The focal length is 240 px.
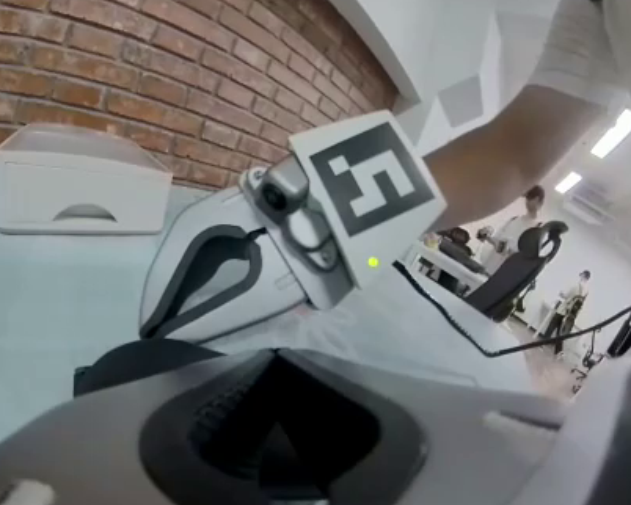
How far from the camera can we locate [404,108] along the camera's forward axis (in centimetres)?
98.1

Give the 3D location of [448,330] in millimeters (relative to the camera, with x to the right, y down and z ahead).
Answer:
(240, 138, 406)

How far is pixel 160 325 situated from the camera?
0.124 m

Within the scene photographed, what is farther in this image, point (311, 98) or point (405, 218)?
point (311, 98)

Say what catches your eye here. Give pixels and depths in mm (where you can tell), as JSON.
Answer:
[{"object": "case", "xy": [129, 364]}, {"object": "white box", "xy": [74, 181], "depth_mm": 149}]

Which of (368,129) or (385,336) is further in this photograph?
(385,336)

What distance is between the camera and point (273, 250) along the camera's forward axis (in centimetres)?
13.8

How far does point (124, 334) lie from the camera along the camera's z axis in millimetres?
127

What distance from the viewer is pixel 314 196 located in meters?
0.123

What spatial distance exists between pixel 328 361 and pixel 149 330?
107mm

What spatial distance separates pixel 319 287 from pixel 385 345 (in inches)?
7.21

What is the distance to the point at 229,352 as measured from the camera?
0.553 ft

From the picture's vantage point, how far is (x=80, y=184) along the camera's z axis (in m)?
0.155

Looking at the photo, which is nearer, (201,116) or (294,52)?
(201,116)

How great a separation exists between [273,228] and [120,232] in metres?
0.210

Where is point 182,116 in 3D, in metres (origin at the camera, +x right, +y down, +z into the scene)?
(-0.301, -0.324, 0.447)

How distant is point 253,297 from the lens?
5.19 inches

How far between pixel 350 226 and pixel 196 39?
591 millimetres
